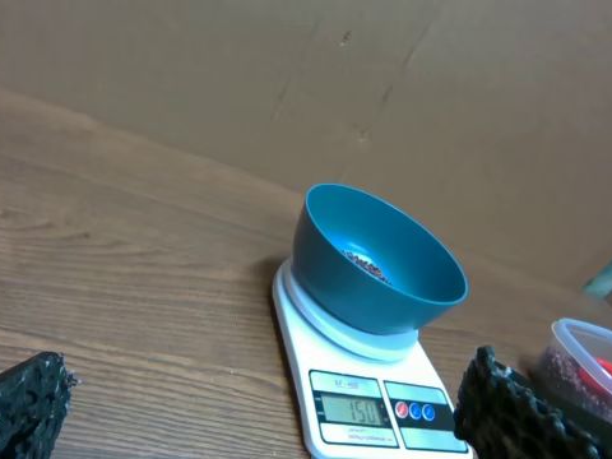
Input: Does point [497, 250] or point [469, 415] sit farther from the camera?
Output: point [497, 250]
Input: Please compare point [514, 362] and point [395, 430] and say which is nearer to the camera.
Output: point [395, 430]
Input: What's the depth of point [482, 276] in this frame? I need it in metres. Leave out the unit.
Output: 0.743
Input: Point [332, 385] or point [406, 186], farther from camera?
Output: point [406, 186]
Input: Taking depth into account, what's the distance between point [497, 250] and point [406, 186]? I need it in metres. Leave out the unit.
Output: 0.272
